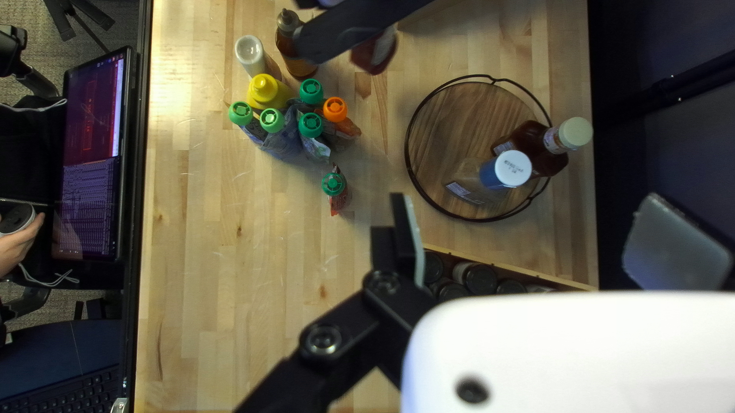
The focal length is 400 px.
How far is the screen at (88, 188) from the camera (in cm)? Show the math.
True size ~ 35.1 cm
Opposite edges: (84, 257), (96, 61)
Size in pixels = sqrt((96 - 84)**2 + (257 - 61)**2) = 196 px
Distance = focal length * true size / size in pixels = 400 * 35.1 / 196 = 71.6 cm
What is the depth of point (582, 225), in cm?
68.1
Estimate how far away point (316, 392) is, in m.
0.091
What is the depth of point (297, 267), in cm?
67.2
